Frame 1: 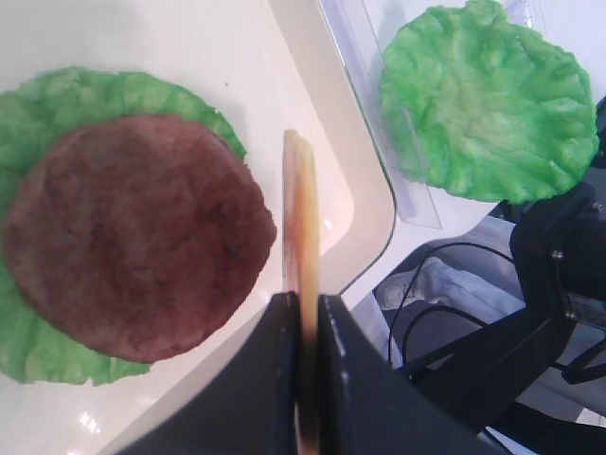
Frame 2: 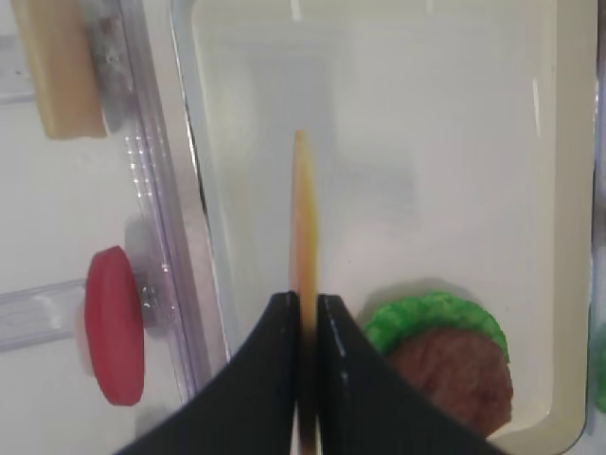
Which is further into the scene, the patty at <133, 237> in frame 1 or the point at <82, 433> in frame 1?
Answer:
the point at <82, 433> in frame 1
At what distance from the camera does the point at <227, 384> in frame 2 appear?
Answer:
7.6 cm
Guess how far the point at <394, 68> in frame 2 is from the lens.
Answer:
28.4 cm
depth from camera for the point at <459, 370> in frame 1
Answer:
43.4 cm
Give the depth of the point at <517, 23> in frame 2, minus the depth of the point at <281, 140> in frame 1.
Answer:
6.0 cm
